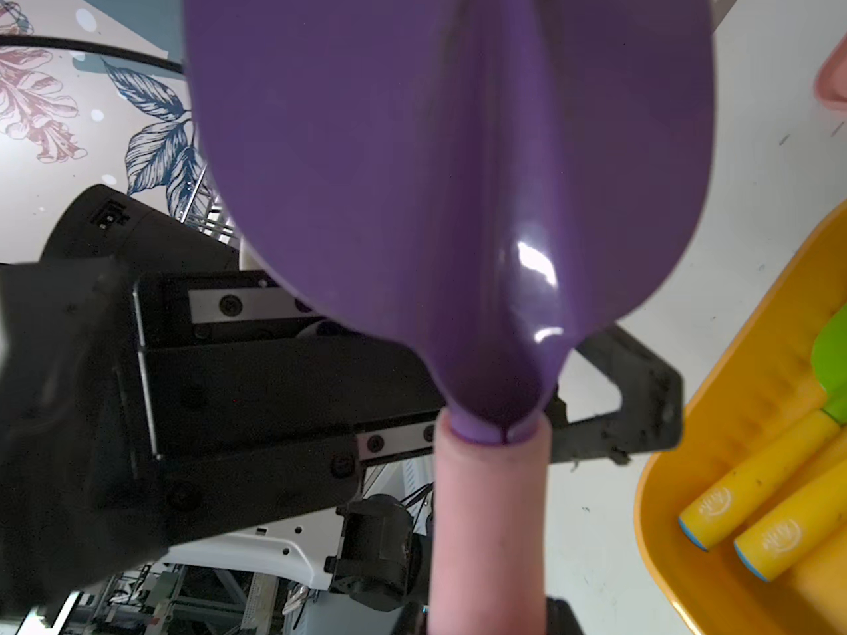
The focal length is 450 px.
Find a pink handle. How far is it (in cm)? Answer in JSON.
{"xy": [485, 627], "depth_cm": 7.2}
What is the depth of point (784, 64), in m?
0.40
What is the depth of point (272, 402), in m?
0.12
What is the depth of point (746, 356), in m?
0.26
